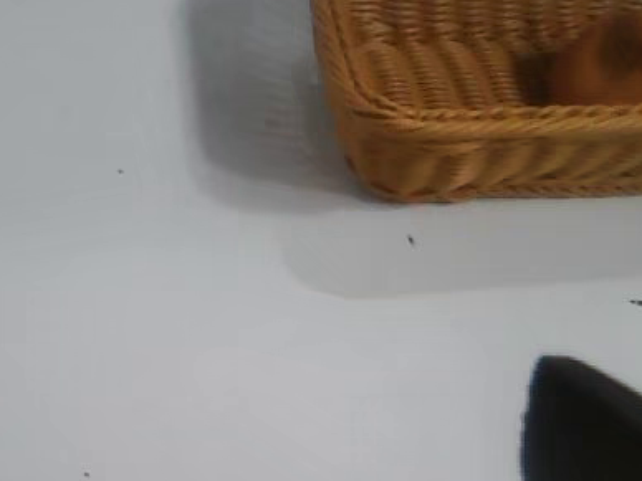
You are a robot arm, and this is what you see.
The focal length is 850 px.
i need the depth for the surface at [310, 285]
40.9 cm

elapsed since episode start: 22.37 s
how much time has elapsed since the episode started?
22.37 s

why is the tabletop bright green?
It isn't green, the surface is white.

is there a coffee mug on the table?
No, there's no mug in view.

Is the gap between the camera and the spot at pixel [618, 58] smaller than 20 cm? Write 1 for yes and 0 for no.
0

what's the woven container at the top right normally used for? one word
Storage

